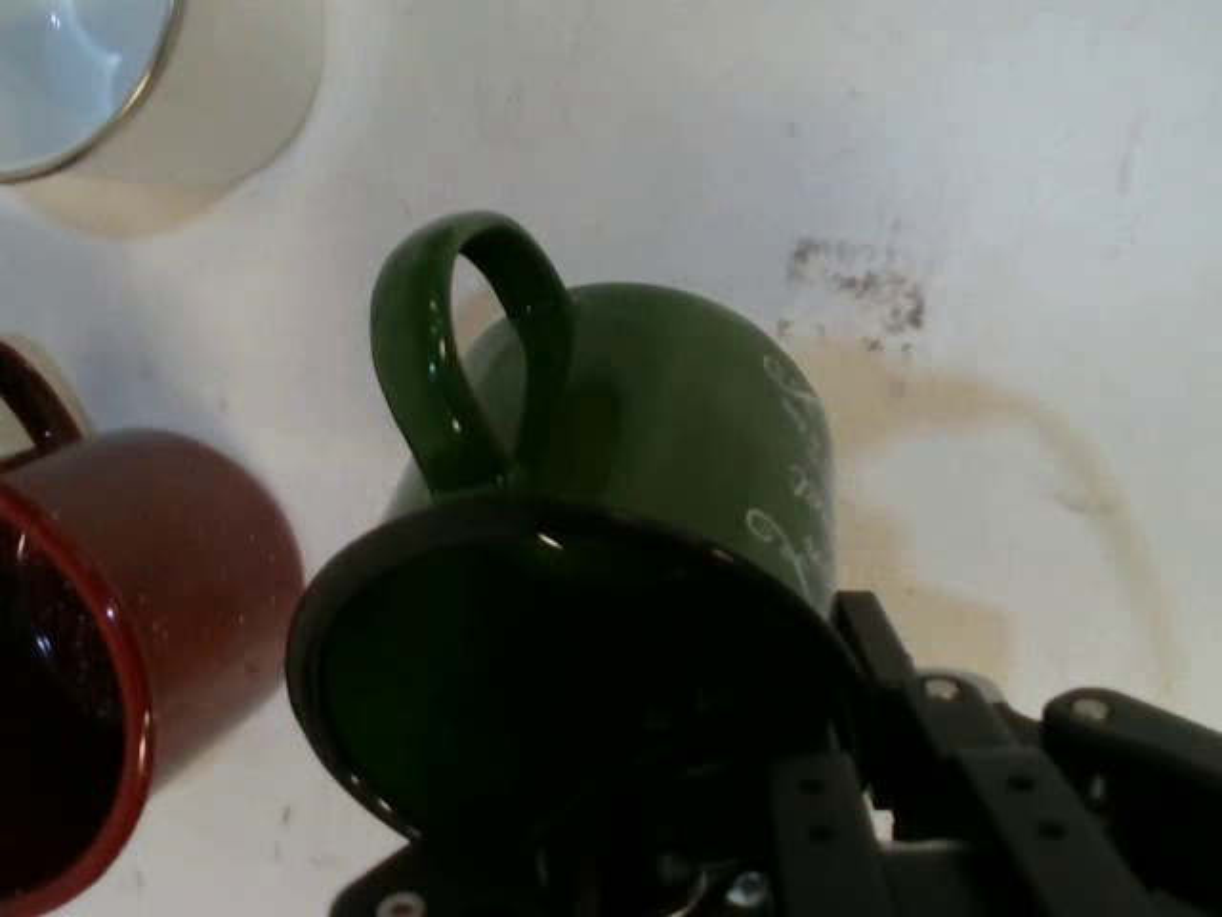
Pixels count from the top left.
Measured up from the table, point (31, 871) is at 8.0 cm.
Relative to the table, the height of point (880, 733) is 14.6 cm.
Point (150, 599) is 7.7 cm above the table.
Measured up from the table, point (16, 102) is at 1.9 cm.
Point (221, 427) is 0.0 cm above the table.
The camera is 29.0 cm above the table.
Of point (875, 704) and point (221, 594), point (875, 704) is higher.
